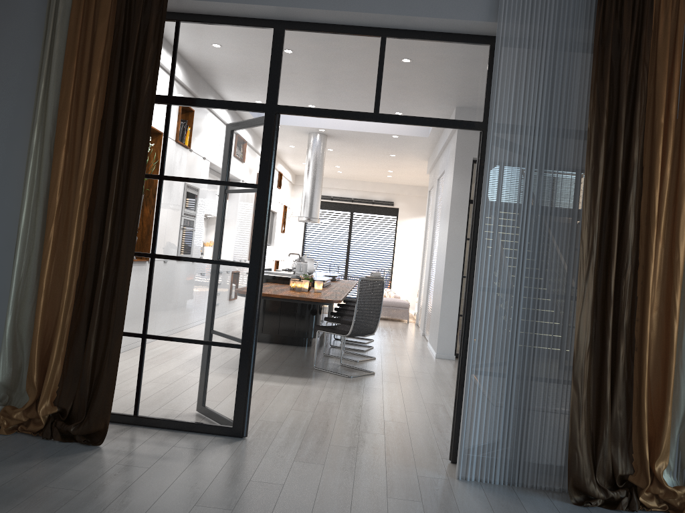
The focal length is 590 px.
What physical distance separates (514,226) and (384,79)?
1245 mm

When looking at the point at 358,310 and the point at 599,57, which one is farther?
the point at 358,310

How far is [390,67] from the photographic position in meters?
3.80

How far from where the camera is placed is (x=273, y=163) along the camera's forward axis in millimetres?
3813

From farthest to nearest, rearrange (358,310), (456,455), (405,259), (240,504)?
(405,259)
(358,310)
(456,455)
(240,504)

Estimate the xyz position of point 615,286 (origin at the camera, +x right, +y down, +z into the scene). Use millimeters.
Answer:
(1550, 261, 3364)

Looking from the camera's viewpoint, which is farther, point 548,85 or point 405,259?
point 405,259

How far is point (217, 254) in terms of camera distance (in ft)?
12.6

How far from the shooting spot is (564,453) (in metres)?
3.39

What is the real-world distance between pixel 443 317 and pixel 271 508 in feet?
17.5

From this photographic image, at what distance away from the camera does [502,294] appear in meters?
3.46

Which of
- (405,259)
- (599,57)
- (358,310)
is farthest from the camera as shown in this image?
(405,259)

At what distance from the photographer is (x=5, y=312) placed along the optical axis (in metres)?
3.67

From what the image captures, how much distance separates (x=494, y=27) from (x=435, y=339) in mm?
5264

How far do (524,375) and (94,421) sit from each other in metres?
2.47

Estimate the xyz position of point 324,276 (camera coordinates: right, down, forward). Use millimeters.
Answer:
(-276, 539, 8893)

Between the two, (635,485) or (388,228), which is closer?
(635,485)

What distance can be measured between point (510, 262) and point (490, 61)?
1294 millimetres

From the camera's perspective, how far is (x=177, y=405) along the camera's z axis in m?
3.81

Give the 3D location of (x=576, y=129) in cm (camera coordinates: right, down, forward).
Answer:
(137, -65, 348)

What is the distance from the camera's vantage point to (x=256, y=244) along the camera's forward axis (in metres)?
3.80

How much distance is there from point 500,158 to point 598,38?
33.8 inches

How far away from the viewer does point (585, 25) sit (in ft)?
11.4
